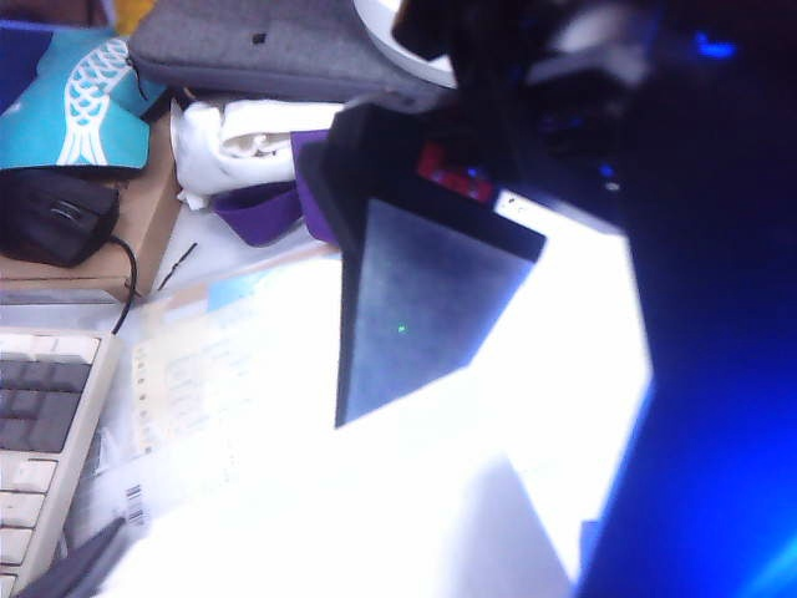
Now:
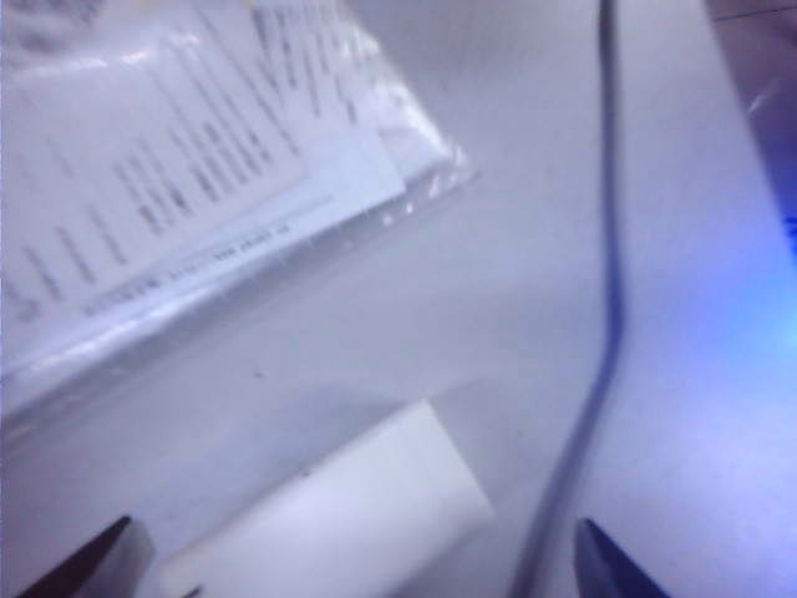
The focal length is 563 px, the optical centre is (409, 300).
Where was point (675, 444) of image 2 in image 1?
out of view
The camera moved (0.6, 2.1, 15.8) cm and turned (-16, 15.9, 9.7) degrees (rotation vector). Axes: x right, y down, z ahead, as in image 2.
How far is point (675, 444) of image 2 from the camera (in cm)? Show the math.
In image 1: out of view, so can't triangulate
Estimated depth ≈ 16.7 cm
